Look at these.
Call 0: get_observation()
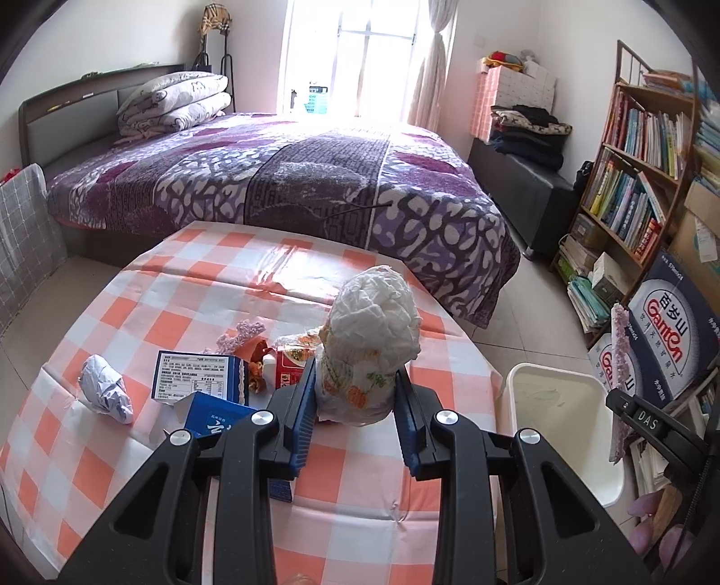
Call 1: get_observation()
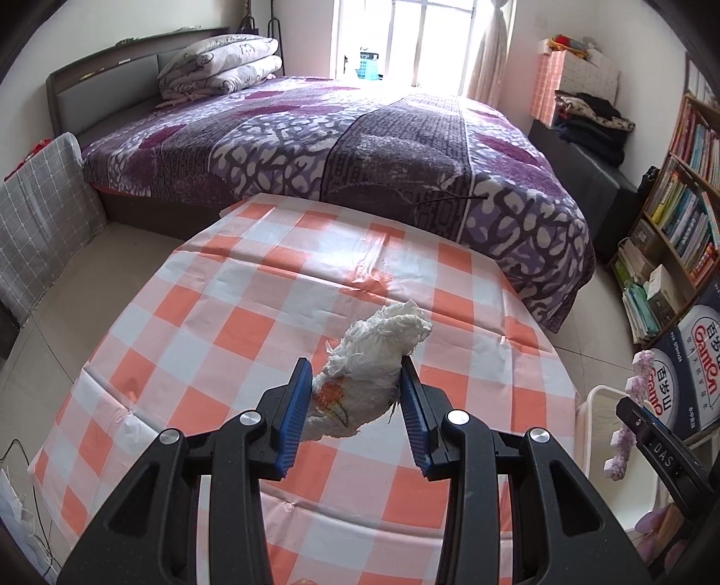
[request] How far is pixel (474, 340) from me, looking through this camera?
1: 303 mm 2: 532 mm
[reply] 1
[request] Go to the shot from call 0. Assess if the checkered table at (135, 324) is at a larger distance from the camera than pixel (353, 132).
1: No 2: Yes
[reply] 1
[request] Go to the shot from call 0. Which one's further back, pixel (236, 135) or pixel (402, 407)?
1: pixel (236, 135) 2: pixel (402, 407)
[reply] 1
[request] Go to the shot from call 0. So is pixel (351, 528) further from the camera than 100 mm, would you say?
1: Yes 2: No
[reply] 1
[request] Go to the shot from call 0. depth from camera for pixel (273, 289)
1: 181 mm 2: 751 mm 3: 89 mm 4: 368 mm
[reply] 4
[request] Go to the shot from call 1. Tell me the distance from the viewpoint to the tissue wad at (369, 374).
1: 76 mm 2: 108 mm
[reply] 2
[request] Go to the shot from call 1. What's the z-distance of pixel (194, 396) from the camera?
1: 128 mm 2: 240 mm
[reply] 2
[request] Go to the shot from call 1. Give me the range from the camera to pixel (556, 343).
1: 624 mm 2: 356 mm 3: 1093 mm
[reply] 1
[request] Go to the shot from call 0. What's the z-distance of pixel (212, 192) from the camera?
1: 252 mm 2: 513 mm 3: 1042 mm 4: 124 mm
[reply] 2
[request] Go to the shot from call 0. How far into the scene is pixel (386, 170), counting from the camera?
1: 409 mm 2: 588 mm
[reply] 2
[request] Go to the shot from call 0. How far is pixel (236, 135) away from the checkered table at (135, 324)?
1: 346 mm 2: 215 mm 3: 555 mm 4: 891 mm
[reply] 4
